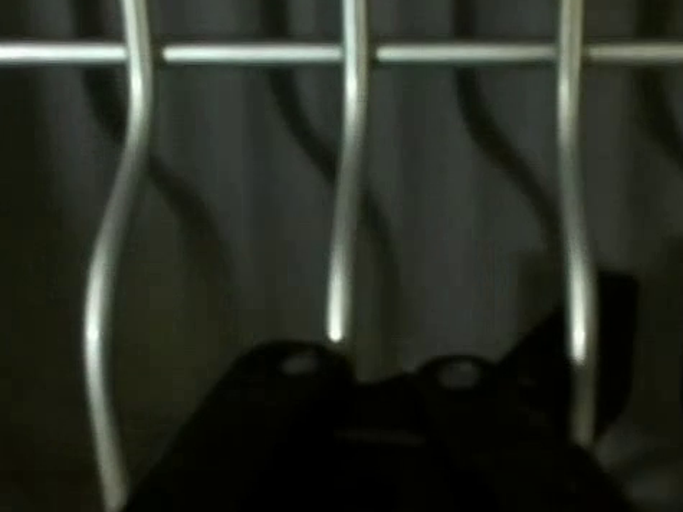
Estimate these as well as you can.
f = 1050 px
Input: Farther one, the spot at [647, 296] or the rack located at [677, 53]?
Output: spot at [647, 296]
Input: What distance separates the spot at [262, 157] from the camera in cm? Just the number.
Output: 19.0
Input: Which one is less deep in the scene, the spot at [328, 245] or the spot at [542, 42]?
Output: spot at [542, 42]
